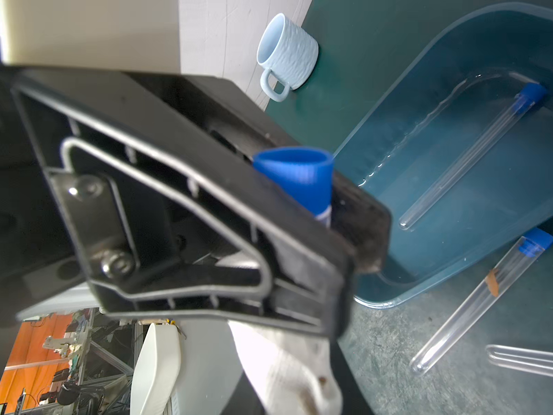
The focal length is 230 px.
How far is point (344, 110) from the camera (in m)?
0.378
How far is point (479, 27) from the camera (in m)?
0.200
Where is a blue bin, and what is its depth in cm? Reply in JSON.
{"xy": [405, 107], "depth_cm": 25.3}
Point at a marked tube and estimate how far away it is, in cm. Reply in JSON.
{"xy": [478, 305], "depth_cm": 20.2}
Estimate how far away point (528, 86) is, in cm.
20.4
